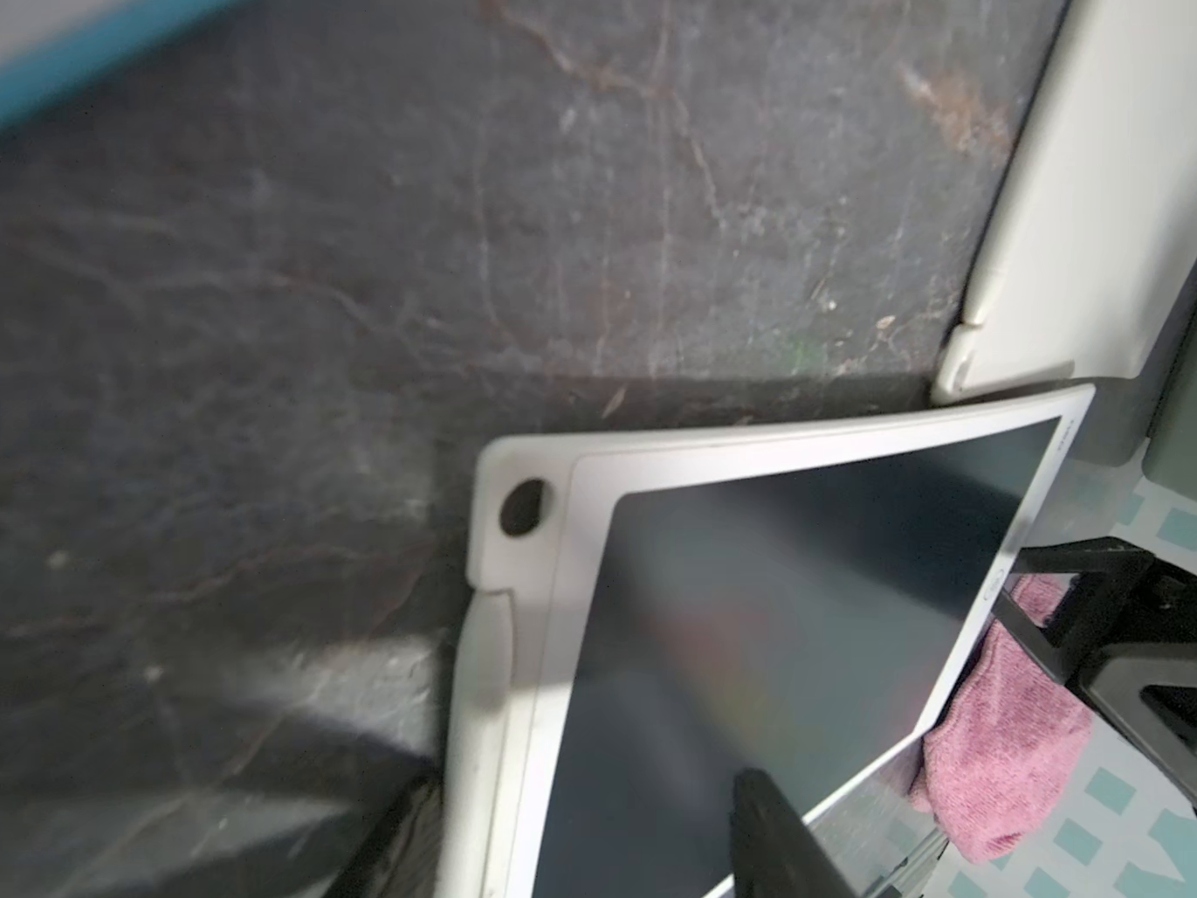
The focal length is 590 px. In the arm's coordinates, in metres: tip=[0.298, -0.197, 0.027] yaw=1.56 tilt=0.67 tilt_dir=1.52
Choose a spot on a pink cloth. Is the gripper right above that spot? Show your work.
Pink cloth: at (1005, 747)
Where the gripper would land: (539, 768)
Gap right in the picture ~ 0.290 m
Gap up in the picture ~ -0.192 m, after correcting for the viewing angle (in raw pixels, the point is above the landing spot)
Picture right, in the arm's axes = (cos(yaw), sin(yaw)) = (cos(1.56), sin(1.56)) = (0.011, 1.000)
Picture up, in the arm's axes = (-sin(yaw), cos(yaw)) = (-1.000, 0.011)
Move = gap right * picture right + gap up * picture up = 0.290 * (0.011, 1.000) + (-0.192) * (-1.000, 0.011) = (0.195, 0.288) m
New position = tip + move = (0.298, -0.197) + (0.195, 0.288) = (0.493, 0.091) m
Length of the move = sqrt(0.195**2 + 0.288**2) = 0.348 m
Lined up (within 0.02 m)? 0.348 >= 0.02, so no
